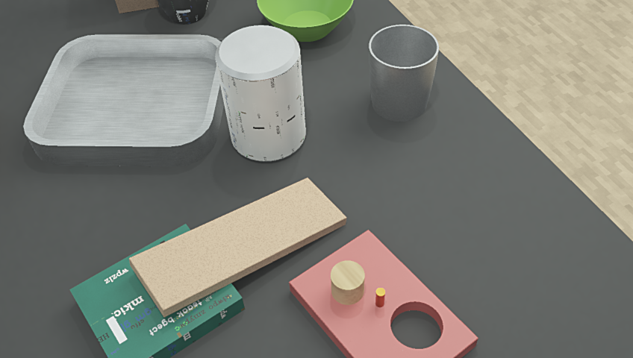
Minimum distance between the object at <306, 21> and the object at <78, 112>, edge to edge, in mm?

56

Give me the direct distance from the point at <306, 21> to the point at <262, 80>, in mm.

246

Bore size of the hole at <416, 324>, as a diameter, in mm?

40

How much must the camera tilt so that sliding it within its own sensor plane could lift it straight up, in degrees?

50

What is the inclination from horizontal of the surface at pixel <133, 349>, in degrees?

0

